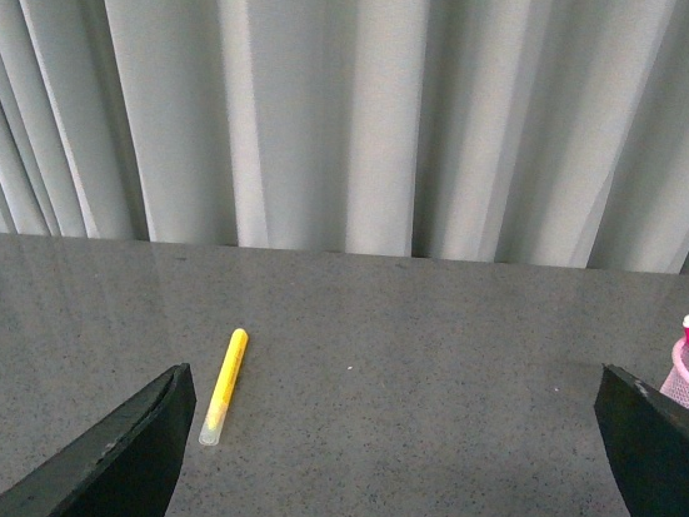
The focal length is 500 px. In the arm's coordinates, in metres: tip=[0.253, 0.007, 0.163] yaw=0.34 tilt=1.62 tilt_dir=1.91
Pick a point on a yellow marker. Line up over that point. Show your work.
Yellow marker: pixel (221, 386)
Spot straight below the gripper: below the image
Offset right in the image ≈ -0.108 m
Offset up in the image ≈ 0.260 m
Image right, in the arm's axes = (cos(yaw), sin(yaw)) = (cos(0.34), sin(0.34)) = (0.943, 0.333)
Image up, in the arm's axes = (-sin(yaw), cos(yaw)) = (-0.333, 0.943)
Move = offset right × image right + offset up × image up = -0.108 × (0.943, 0.333) + 0.260 × (-0.333, 0.943) = (-0.188, 0.209) m
New position = tip + move = (0.253, 0.007) + (-0.188, 0.209) = (0.065, 0.216) m
Distance to move = √((-0.188)² + 0.209²) = 0.281 m
Lined up before the move (within 0.02 m)? 0.281 ≥ 0.02, so no
